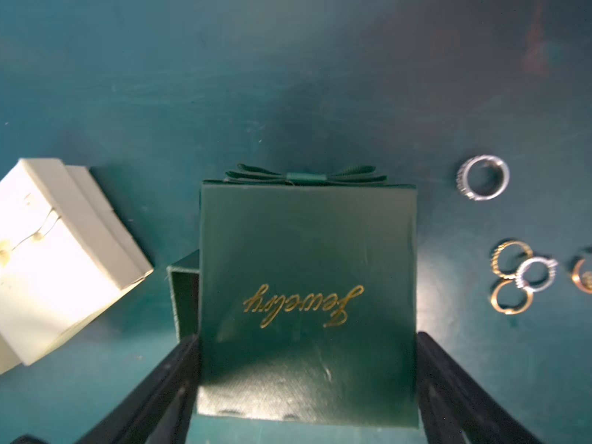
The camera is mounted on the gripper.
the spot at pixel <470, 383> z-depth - 2.8 in.
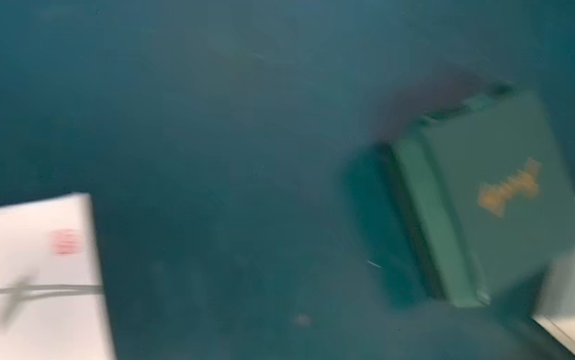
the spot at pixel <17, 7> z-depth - 7.8 in.
